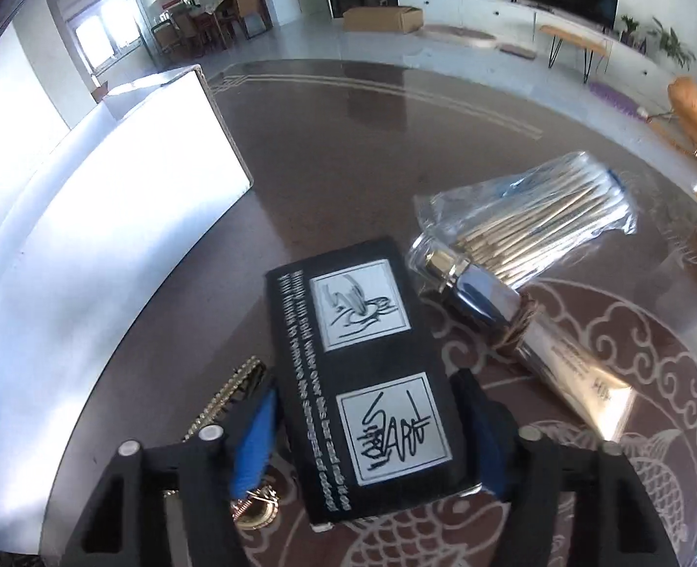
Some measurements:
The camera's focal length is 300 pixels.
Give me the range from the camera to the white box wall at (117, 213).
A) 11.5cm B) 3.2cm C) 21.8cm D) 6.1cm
A) 11.5cm
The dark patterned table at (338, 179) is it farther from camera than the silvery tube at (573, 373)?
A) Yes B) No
A) Yes
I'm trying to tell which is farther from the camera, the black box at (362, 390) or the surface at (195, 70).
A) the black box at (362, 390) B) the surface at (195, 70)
B) the surface at (195, 70)
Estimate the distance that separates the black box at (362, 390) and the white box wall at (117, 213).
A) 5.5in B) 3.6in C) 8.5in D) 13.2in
A) 5.5in
